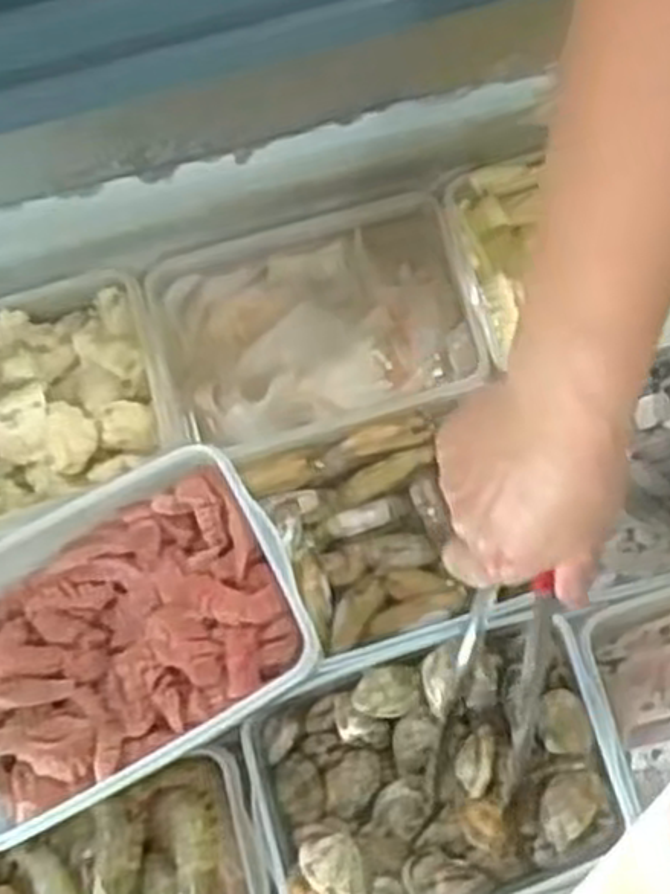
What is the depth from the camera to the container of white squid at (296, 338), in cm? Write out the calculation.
Opposite edges: (163, 369), (472, 281)
Actual size parallel to the image plane: about 18.3 cm
Size in pixels = sqrt((472 - 163)^2 + (369 - 281)^2) = 321 px
Focal length: about 1130 px
Distance from the camera = focal length * actual size / size in pixels = 1130 * 18.3 / 321 = 64.4 cm
